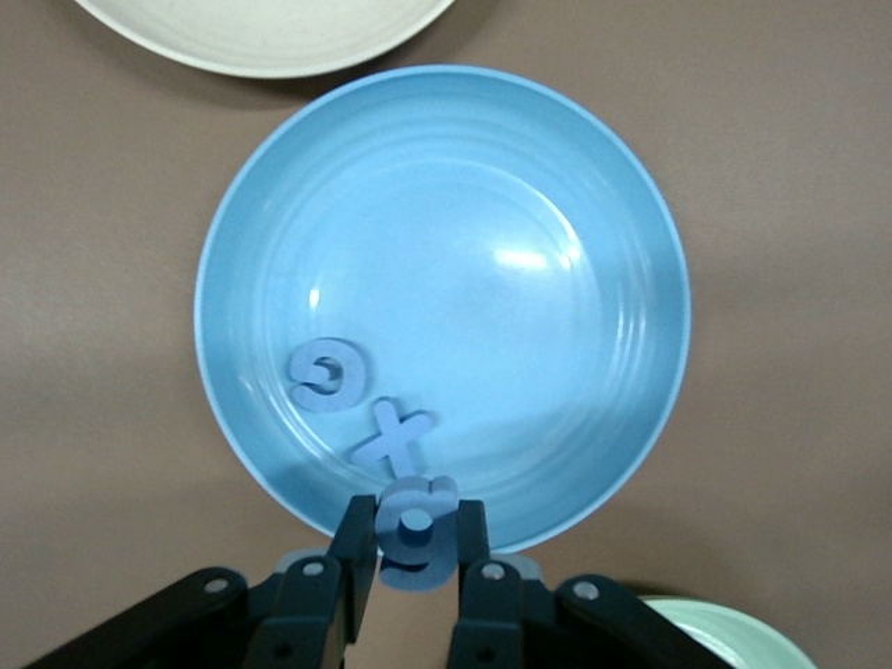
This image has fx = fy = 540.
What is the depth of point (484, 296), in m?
0.24
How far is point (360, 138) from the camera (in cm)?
21.5
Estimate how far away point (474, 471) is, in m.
0.24
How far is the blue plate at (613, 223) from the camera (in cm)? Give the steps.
True size ≈ 19.4 cm
Opposite edges: (197, 281), (689, 328)
Apparent size = sqrt((689 - 197)^2 + (328 - 281)^2) = 494 px
Distance = focal length * true size / apparent size = 540 * 19.4 / 494 = 21.2 cm
